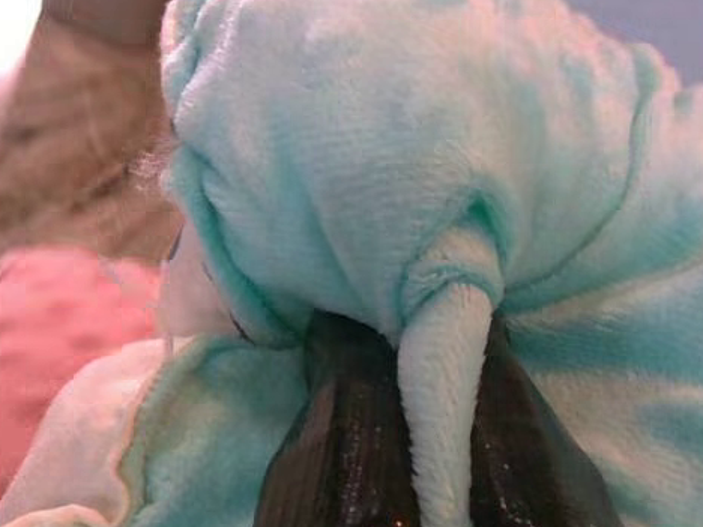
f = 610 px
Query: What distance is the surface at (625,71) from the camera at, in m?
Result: I'd say 0.106m.
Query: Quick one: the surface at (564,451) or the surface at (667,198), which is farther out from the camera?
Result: It's the surface at (667,198).
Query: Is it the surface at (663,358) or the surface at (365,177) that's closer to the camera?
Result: The closer one is the surface at (365,177).
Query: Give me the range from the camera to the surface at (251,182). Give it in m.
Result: It's 0.081m away.
